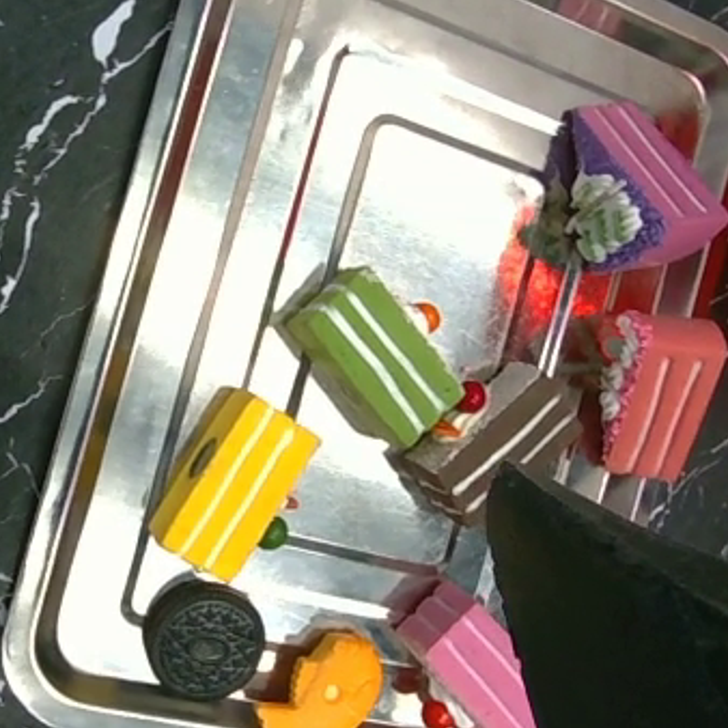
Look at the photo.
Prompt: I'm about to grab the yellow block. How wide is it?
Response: 4.1 cm.

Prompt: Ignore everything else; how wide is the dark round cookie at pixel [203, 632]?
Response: 4.6 cm.

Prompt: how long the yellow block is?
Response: 6.2 cm.

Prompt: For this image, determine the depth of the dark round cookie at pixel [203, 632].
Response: 32.0 cm.

